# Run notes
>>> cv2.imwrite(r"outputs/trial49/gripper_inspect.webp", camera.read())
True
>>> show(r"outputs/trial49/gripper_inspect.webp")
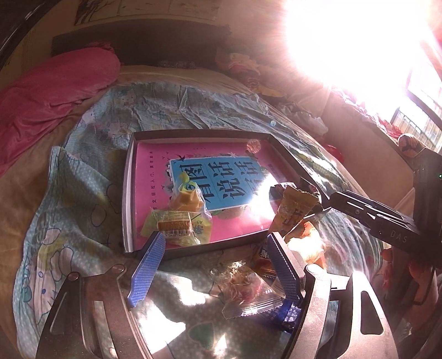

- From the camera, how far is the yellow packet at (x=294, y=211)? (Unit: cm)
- The camera is 15.1cm from the yellow packet at (x=294, y=211).
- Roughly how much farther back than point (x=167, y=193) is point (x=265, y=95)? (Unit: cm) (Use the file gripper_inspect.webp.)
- 123.6cm more distance.
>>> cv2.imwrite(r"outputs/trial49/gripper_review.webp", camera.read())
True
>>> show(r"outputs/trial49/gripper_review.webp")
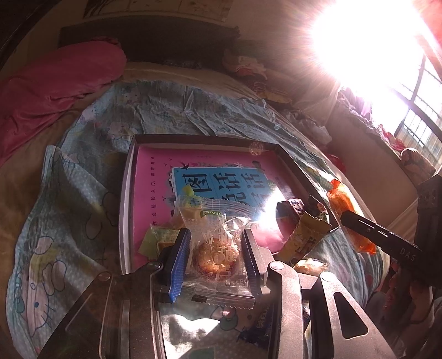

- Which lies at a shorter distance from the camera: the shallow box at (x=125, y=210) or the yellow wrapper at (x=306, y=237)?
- The yellow wrapper is the nearer one.
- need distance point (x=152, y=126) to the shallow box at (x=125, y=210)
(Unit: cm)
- Straight line: 22.8cm.
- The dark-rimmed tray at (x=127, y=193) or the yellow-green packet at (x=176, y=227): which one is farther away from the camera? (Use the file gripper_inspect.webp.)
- The dark-rimmed tray, by depth.
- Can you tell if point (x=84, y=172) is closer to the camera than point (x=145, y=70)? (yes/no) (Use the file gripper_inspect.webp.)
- yes
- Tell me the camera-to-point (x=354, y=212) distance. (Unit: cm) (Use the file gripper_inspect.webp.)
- Approximately 13.3cm.
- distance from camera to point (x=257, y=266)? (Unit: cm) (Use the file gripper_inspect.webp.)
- Maybe 17.4cm.
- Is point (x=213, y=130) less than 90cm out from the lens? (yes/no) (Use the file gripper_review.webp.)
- yes
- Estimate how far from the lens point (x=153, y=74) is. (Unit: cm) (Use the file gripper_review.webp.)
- About 79.1cm from the camera.
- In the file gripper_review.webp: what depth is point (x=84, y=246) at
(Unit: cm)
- About 14.1cm.
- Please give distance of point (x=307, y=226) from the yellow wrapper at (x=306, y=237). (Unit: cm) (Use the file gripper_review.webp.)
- Approximately 1.1cm.
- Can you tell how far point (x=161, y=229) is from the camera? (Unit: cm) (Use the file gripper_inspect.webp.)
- It's about 16.2cm away.
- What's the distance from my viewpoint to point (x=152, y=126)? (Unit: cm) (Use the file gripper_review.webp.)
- Point (x=152, y=126) sits about 33.4cm away.
